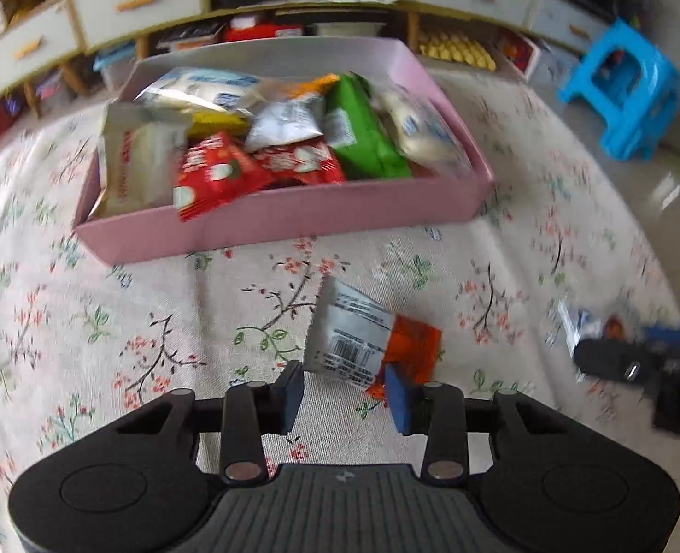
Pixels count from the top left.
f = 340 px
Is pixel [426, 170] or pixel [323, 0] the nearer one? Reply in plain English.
Pixel [426, 170], I think.
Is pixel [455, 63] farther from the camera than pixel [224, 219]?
Yes.
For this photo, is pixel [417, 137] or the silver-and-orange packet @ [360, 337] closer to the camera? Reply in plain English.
That's the silver-and-orange packet @ [360, 337].
